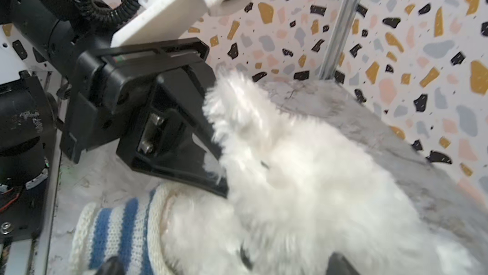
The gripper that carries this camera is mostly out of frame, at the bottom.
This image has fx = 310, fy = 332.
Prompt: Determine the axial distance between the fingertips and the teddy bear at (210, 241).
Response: 49 millimetres

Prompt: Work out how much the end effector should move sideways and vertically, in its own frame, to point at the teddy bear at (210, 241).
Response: 7 millimetres to the left, 48 millimetres down

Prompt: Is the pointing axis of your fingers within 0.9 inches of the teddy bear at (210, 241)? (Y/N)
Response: N

